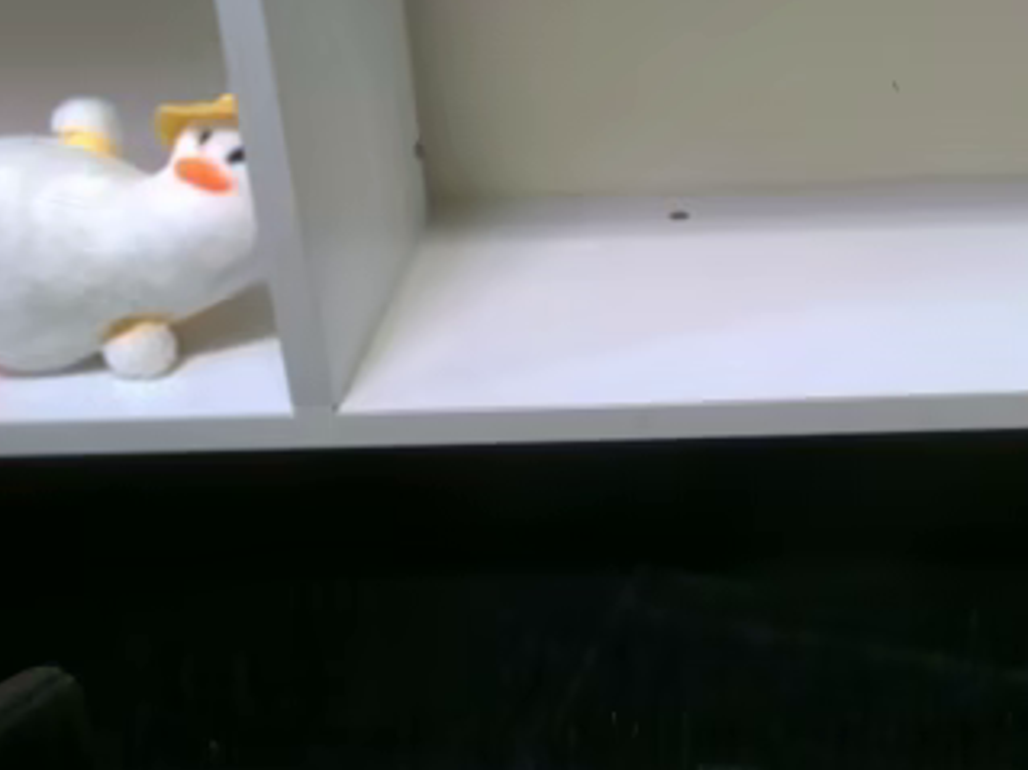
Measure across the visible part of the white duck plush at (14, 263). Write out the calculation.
True span ≈ 7.5 cm
Edges: (11, 135), (18, 370)
Span in pixels = sqrt((18 - 11)^2 + (370 - 135)^2) = 235 px
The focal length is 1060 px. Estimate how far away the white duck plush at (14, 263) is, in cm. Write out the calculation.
Distance = focal length * true span / span in pixels = 1060 * 7.5 / 235 = 33.8 cm
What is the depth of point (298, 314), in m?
0.31
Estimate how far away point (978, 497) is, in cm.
42.0
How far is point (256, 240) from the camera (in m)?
0.33
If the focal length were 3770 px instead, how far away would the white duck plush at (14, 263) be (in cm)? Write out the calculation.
Distance = focal length * true span / span in pixels = 3770 * 7.5 / 235 = 120.3 cm
